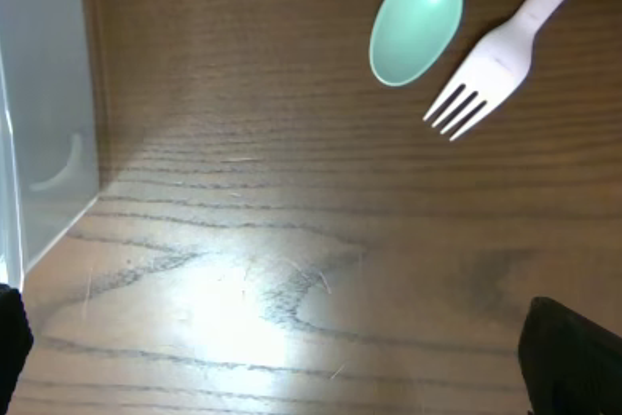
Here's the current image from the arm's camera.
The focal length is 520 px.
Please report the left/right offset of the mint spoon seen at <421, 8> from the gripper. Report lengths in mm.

Close to 65 millimetres right.

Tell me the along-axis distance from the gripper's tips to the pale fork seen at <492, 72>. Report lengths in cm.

14.4 centimetres along the approach axis.

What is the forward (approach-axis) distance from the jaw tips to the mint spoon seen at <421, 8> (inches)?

Looks like 6.1 inches.

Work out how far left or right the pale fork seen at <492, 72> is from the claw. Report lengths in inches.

3.8 inches right, approximately.

